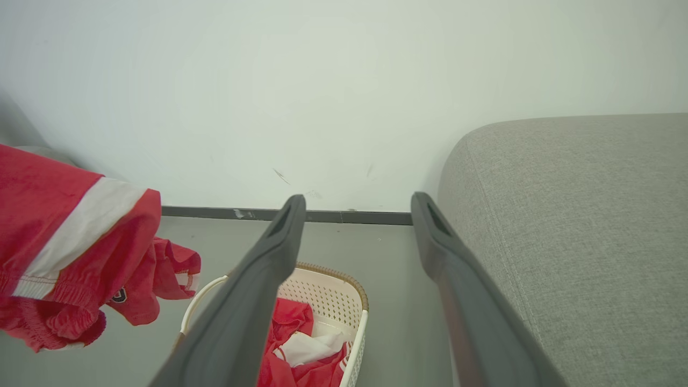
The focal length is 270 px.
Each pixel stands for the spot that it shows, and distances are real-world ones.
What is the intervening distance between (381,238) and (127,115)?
0.783 meters

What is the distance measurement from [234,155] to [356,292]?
0.500m

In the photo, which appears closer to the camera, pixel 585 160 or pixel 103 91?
pixel 585 160

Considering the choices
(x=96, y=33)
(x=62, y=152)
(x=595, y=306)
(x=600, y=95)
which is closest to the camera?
(x=595, y=306)

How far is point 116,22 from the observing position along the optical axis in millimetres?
576

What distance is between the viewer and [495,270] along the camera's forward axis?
257 mm

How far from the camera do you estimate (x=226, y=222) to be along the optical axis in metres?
0.893

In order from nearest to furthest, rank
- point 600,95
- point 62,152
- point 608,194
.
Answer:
point 608,194 → point 600,95 → point 62,152

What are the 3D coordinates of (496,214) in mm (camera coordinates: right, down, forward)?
(166, 25, 292)

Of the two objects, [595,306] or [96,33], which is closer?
[595,306]

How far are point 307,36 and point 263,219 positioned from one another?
554 millimetres

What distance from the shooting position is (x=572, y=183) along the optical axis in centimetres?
27.1

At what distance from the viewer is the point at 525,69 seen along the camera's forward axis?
0.453 meters

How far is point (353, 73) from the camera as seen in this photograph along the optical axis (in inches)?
20.86

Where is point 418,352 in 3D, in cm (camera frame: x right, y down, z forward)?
(13.8, 29.8, 49.4)

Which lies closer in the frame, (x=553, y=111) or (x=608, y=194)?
(x=608, y=194)

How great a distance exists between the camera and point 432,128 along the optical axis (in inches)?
22.06

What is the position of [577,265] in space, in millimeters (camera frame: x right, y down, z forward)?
(187, 59, 211)

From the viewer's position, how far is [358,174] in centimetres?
68.0

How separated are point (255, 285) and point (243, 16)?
59.4 centimetres

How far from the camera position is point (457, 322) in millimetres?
67

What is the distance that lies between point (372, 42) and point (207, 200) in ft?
2.293

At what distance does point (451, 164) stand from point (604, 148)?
7.90 inches
